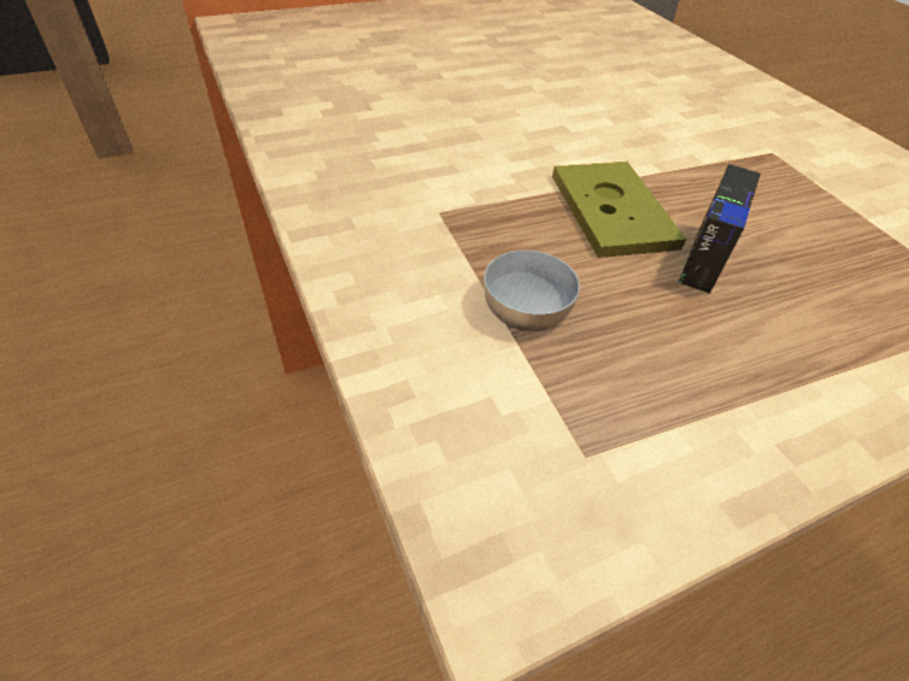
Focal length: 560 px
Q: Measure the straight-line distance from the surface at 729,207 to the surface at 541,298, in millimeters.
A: 167 millimetres
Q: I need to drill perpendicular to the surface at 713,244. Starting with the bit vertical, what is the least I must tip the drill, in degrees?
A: 90°
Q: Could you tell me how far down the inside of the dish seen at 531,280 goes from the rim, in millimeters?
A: 20 millimetres
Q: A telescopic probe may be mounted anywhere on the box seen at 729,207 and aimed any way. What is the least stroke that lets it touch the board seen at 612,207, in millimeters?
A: 7 millimetres
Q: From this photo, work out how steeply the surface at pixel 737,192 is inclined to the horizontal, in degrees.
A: 0°
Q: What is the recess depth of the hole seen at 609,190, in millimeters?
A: 6 millimetres
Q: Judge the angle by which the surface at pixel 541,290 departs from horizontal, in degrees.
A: 0°
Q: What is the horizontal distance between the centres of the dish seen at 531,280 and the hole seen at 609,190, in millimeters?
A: 182 millimetres
